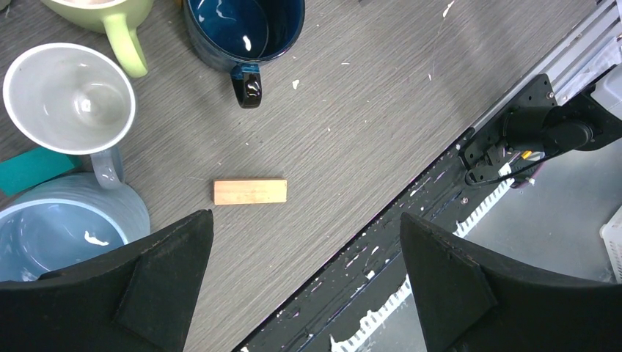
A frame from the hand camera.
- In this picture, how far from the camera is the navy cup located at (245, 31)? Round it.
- 31 cm
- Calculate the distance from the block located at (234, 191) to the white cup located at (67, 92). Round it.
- 16 cm
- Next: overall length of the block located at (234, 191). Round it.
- 7 cm
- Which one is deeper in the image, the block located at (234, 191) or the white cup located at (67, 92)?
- the block
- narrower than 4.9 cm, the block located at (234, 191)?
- yes
